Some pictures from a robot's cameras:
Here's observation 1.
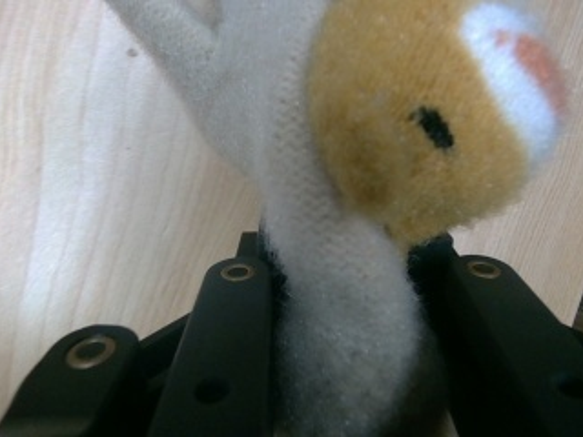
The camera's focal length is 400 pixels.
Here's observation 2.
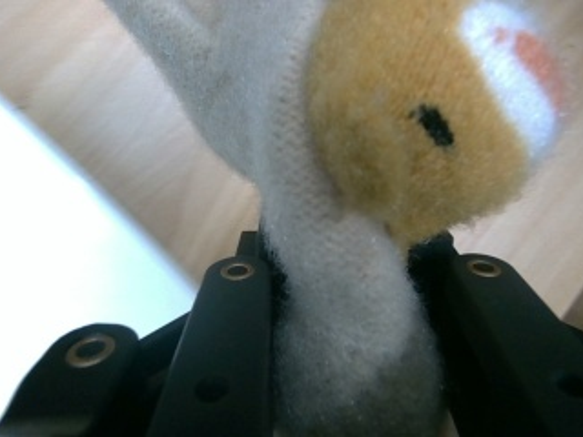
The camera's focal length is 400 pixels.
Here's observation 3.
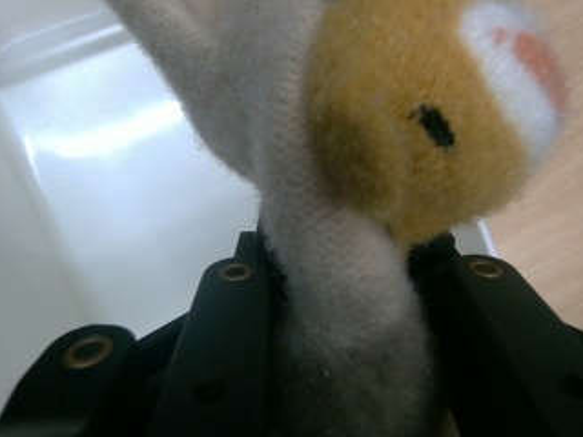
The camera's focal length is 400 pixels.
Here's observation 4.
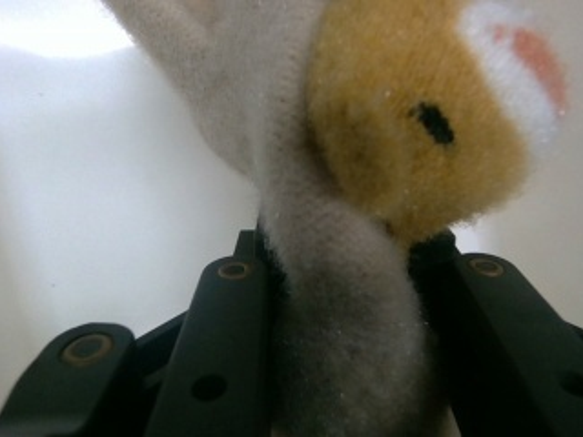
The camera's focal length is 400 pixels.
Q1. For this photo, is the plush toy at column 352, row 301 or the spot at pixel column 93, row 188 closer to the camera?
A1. plush toy at column 352, row 301

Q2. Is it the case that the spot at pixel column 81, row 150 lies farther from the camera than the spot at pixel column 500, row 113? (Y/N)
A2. Y

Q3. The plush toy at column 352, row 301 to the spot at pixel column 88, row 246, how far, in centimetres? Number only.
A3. 11.6

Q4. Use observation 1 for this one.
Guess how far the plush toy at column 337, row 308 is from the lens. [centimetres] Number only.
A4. 7.2

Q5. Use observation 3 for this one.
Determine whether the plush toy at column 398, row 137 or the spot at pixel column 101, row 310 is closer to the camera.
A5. plush toy at column 398, row 137

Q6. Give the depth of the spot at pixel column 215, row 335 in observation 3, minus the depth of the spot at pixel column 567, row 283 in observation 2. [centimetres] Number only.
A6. -21.1

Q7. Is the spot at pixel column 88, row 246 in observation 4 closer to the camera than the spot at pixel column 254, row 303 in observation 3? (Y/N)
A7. N

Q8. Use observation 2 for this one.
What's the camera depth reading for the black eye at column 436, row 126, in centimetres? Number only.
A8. 6.2

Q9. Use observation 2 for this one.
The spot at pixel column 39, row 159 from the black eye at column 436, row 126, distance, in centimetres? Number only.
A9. 24.9

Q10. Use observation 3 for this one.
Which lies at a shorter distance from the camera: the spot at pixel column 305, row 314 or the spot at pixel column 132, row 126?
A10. spot at pixel column 305, row 314

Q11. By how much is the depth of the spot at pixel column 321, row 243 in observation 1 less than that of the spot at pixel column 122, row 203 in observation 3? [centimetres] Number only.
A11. 17.1

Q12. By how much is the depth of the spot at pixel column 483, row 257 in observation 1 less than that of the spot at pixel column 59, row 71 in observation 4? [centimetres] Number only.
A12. 6.1

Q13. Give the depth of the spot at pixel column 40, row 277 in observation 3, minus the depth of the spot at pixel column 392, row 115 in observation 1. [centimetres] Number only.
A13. 16.9

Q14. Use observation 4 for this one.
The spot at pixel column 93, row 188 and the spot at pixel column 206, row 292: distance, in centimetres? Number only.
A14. 9.7

